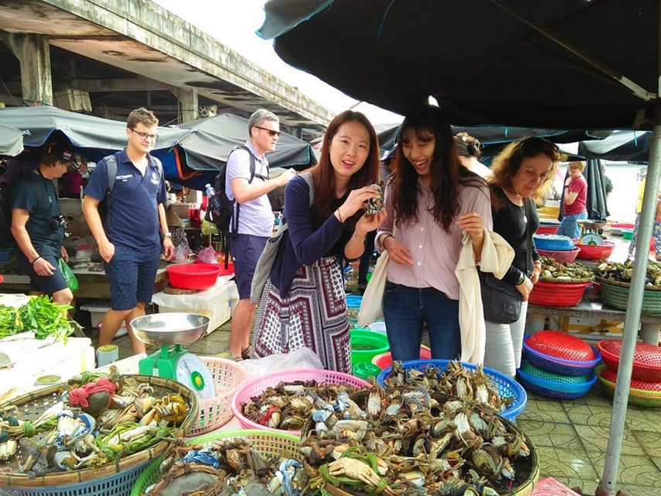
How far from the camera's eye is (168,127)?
20.7 ft

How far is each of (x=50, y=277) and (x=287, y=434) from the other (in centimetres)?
380

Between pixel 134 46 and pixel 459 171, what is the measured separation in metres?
6.03

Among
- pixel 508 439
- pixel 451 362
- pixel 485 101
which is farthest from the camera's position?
pixel 485 101

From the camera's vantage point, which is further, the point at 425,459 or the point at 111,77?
the point at 111,77

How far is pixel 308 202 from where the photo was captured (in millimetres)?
2215

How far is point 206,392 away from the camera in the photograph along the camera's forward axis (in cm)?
201

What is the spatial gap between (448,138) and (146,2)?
19.2 feet

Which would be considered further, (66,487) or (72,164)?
(72,164)

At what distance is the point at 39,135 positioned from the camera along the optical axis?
413 cm

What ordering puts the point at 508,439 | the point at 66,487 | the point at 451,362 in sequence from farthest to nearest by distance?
the point at 451,362 > the point at 508,439 > the point at 66,487

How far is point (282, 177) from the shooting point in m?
4.09

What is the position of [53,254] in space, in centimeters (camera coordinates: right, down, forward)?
(-277, 7, 438)

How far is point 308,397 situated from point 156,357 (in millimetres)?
740

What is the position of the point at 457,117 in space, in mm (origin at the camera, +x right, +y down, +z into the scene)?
(818, -840, 2815)

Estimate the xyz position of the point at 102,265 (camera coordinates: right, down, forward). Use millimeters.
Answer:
(-2907, 222, 5584)

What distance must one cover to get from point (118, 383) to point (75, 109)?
348 inches

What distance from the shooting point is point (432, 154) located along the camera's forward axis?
2200 mm

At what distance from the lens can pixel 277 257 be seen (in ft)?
7.94

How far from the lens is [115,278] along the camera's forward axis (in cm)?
389

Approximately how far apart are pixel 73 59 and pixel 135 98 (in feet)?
12.5

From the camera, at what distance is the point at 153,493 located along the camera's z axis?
3.96 feet

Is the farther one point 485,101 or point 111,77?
point 111,77
